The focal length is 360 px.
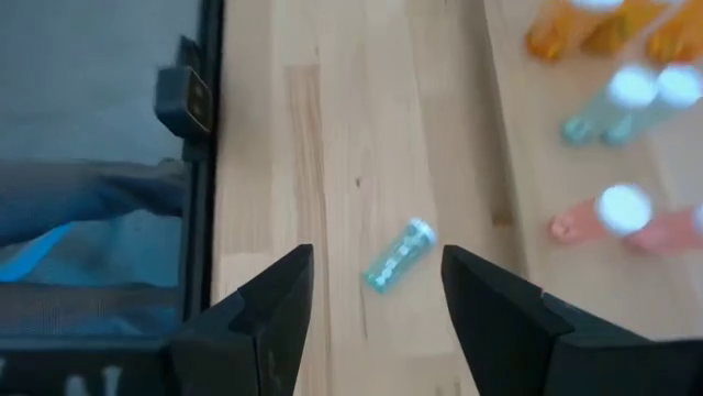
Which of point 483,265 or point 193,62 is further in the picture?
point 193,62

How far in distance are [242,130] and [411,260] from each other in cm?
19.4

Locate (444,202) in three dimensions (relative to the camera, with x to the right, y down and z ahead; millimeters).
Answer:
(83, 3, 310)

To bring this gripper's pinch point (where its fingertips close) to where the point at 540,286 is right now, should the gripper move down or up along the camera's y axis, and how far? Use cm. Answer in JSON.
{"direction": "down", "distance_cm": 4.0}

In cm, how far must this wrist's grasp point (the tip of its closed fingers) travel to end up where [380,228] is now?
19.6

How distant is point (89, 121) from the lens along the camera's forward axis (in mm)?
1322

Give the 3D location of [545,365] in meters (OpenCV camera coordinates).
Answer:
(0.036, 0.030, 0.064)

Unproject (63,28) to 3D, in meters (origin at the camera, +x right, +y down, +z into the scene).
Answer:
(-1.162, -0.698, 1.444)

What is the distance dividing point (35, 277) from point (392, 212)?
1.328 m

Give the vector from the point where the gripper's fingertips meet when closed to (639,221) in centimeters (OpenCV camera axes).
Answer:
(15.0, -0.6, 8.5)

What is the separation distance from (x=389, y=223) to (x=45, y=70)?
1.713m

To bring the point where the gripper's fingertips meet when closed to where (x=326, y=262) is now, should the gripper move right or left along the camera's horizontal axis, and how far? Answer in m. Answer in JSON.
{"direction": "left", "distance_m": 0.028}

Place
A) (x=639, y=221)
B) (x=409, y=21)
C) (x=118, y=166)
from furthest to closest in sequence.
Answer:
(x=118, y=166) → (x=409, y=21) → (x=639, y=221)

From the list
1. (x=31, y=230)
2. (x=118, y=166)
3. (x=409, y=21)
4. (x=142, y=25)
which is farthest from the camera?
(x=142, y=25)

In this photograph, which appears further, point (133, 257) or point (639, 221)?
point (133, 257)

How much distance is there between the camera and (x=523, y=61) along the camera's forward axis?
0.298 meters

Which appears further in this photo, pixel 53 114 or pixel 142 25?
pixel 142 25

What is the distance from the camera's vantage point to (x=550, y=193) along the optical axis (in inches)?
10.40

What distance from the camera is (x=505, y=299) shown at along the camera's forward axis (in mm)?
75

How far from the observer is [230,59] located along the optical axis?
0.358m

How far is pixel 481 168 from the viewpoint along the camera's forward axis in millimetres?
318

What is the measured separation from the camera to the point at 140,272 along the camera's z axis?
3.692ft

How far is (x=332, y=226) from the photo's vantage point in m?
0.306

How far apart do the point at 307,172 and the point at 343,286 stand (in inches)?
4.13

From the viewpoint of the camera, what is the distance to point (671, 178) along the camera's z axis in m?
0.266

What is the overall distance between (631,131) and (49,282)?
4.815 feet

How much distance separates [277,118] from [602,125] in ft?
0.868
